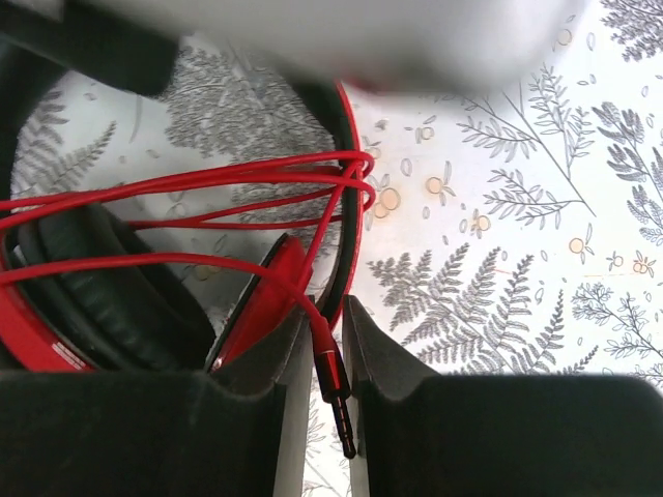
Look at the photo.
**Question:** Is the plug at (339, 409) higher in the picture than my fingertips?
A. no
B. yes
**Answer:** A

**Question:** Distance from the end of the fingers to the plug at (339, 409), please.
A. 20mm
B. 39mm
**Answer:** B

